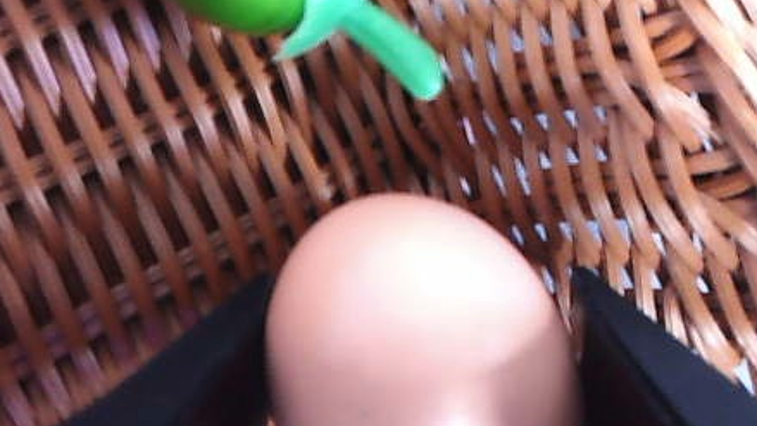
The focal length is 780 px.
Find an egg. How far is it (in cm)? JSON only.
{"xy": [426, 400], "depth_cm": 8.4}
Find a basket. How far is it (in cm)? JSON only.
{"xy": [90, 159], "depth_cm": 12.1}
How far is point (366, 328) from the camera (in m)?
0.09
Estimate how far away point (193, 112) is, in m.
0.12
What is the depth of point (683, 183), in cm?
11.3
